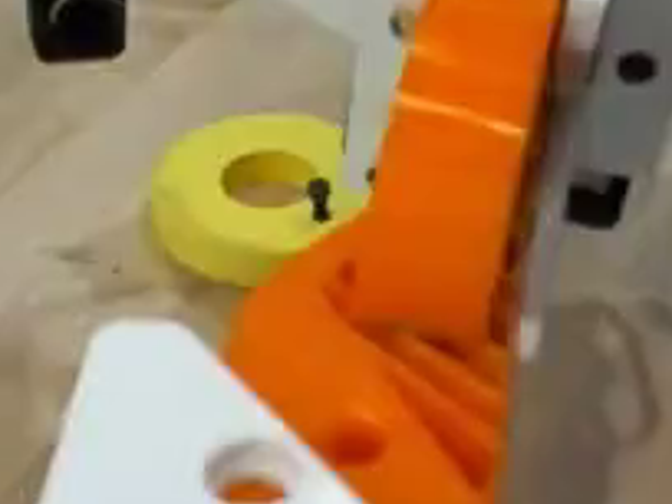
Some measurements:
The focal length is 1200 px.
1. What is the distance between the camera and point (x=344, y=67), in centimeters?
Point (x=344, y=67) sits about 55cm away.
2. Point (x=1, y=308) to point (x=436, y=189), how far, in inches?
It's about 12in.
